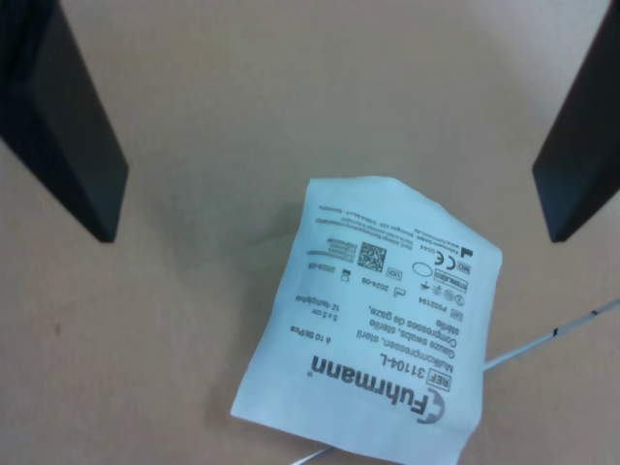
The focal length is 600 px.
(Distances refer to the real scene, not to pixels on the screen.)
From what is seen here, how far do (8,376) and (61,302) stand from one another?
2.6 centimetres

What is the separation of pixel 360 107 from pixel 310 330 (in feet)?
0.370

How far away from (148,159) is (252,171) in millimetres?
38

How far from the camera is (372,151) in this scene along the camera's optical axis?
0.245 metres

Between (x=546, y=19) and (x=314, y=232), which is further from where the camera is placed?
(x=546, y=19)

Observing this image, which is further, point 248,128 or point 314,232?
point 248,128

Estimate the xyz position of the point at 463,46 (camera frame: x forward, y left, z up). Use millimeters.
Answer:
(281, -70, 86)

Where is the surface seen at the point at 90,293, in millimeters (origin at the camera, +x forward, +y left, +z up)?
(197, 73, -20)

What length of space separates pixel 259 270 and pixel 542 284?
11.2 centimetres

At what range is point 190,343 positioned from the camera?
197 millimetres

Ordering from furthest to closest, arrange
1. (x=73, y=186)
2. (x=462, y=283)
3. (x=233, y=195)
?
(x=233, y=195) → (x=462, y=283) → (x=73, y=186)

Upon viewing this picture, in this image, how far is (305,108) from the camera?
0.247 meters

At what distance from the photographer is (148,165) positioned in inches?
8.68

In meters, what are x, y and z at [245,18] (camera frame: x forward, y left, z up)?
(0.259, 0.029, 0.091)

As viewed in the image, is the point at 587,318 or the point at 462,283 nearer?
the point at 462,283

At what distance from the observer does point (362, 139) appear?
0.247m

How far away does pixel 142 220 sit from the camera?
211mm

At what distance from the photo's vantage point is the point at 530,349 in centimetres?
22.3

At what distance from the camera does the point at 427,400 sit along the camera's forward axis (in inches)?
6.78

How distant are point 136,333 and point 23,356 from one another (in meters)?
0.033

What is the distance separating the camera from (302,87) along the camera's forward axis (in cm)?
25.1

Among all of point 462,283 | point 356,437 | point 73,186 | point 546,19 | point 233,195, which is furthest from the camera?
point 546,19

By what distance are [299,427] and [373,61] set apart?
164 mm
